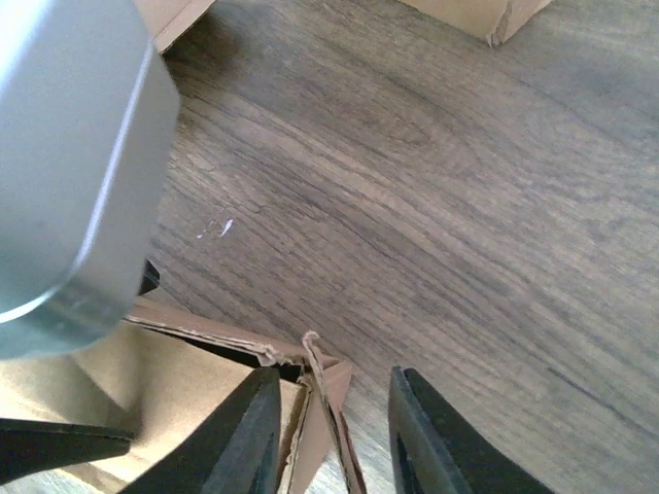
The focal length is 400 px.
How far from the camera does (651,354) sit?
0.190 meters

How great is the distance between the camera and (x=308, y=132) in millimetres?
257

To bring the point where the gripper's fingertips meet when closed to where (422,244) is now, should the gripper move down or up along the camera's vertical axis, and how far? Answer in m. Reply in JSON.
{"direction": "up", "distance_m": 0.036}

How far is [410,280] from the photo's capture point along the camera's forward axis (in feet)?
0.713

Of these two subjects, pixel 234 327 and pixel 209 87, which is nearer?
pixel 234 327

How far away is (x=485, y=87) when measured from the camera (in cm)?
25.0

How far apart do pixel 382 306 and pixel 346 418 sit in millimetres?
59

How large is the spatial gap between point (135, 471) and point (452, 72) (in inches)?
10.42

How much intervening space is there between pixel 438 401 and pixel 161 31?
321 mm

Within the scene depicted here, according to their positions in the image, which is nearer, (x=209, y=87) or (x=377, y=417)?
(x=377, y=417)

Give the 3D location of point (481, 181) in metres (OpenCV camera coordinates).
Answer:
(0.088, -0.038, 0.230)

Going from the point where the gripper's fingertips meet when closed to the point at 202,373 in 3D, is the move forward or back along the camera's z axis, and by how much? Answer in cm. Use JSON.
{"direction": "forward", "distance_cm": 2.6}

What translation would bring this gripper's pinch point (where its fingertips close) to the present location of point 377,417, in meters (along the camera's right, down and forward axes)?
(0.023, 0.050, 0.102)

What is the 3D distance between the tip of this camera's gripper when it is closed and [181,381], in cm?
5.4

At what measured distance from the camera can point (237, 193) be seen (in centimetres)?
25.0

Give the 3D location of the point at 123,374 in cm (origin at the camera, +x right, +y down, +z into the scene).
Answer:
(-6.5, 4.1, 12.7)

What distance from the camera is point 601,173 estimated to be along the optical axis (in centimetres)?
22.2

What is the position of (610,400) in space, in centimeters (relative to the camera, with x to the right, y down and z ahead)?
(13.2, 7.2, 18.6)

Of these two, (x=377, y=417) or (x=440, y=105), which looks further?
(x=440, y=105)

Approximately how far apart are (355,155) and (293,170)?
0.039 m

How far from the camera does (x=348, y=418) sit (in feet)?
0.654

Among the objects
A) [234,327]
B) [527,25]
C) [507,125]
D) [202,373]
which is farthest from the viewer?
[527,25]

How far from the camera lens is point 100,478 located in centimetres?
12.1

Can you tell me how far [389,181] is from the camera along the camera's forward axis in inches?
9.37

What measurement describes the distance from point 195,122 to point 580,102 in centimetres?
24.3

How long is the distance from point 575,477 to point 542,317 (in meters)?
0.072

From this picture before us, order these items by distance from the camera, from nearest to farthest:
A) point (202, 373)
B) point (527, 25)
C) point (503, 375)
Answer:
1. point (202, 373)
2. point (503, 375)
3. point (527, 25)
